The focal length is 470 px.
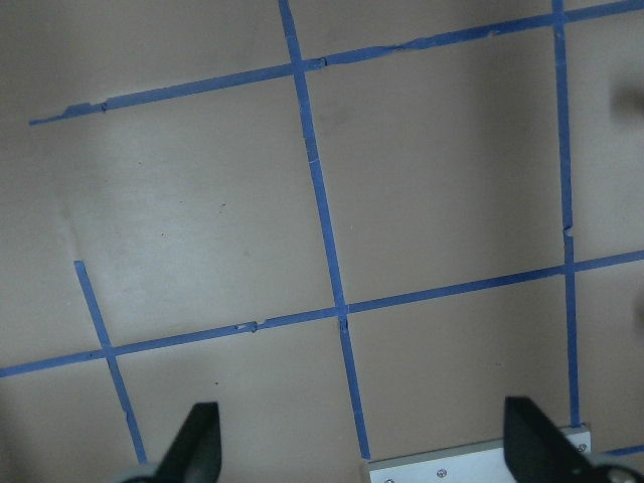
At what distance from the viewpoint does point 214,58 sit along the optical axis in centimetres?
41.9

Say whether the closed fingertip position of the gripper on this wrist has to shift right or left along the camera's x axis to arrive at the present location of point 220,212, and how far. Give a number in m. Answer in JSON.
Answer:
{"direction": "left", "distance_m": 0.112}

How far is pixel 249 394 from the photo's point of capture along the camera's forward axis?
51.0cm

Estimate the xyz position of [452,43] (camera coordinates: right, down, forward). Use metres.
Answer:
(0.116, -0.179, 0.423)

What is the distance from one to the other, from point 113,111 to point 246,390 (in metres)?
0.312

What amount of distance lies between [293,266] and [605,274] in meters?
0.324

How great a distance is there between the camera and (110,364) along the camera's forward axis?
0.495m

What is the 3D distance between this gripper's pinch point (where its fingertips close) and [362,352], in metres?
0.347

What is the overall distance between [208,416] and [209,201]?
340mm

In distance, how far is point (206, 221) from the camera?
1.503 ft

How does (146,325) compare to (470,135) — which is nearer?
(470,135)

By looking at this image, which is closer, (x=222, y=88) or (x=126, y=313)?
(x=222, y=88)

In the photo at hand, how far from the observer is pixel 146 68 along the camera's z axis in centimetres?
42.0

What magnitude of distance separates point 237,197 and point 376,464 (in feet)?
1.121

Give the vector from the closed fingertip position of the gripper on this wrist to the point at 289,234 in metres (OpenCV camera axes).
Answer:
(-0.046, -0.064, 0.304)

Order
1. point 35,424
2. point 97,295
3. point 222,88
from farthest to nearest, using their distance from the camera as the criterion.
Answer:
1. point 35,424
2. point 97,295
3. point 222,88

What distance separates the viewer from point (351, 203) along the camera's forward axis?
458mm

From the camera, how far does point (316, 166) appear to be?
1.469 feet

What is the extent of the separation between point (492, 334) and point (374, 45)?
31.7 centimetres

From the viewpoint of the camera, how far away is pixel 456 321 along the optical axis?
0.495 m

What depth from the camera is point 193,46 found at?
0.416 m

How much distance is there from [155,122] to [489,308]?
1.248 ft

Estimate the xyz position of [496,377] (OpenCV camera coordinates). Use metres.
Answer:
(0.189, 0.150, 0.514)

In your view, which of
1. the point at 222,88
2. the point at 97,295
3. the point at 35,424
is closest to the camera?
the point at 222,88

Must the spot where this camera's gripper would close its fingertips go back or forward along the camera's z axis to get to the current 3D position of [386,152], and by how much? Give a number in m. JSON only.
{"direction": "forward", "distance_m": 0.286}

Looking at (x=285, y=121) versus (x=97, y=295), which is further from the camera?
(x=97, y=295)

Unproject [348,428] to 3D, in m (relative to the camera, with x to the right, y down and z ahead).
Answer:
(0.027, 0.209, 0.525)
